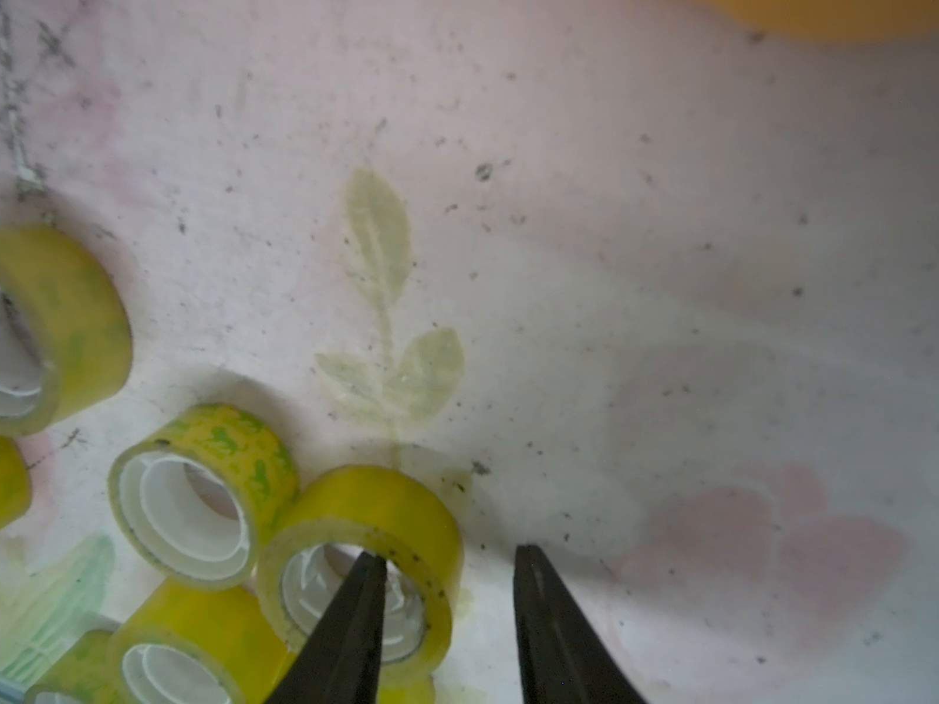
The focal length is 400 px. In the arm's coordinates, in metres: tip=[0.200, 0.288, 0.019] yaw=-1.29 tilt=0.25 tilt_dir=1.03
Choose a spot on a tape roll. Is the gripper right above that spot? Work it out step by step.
Tape roll: at (364, 507)
Where the gripper would land: (448, 571)
Offset right in the image ~ -0.018 m
Offset up in the image ~ 0.018 m
Image right, in the arm's axes = (cos(yaw), sin(yaw)) = (cos(-1.29), sin(-1.29)) = (0.277, -0.961)
Image up, in the arm's axes = (-sin(yaw), cos(yaw)) = (0.961, 0.277)
Move = offset right * image right + offset up * image up = -0.018 * (0.277, -0.961) + 0.018 * (0.961, 0.277) = (0.012, 0.022) m
Target = tip + move = (0.200, 0.288) + (0.012, 0.022) = (0.212, 0.310) m
Length of the move = sqrt(0.012**2 + 0.022**2) = 0.025 m
Lined up (within 0.02 m)? 0.025 >= 0.02, so no
